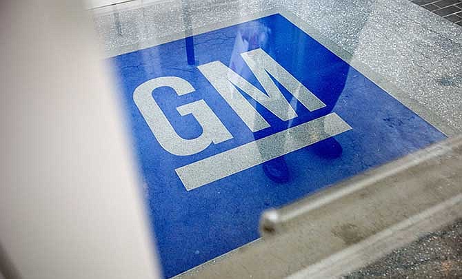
Depth-wise, the spot at <174, 179> or the spot at <53, 128>: which comes first?
The spot at <53, 128>.
Depth-wise, the blue square logo at pixel <249, 130> or the spot at <92, 110>: which comes first?
The spot at <92, 110>.
Can you measure the blue square logo at pixel <249, 130> to the spot at <164, 86>?
Roughly 0.50m.
I'm wondering how far the spot at <92, 110> is from the spot at <174, 179>.
Roughly 1.36m.
What depth does the camera see the spot at <164, 86> at?
Roughly 3.16m.
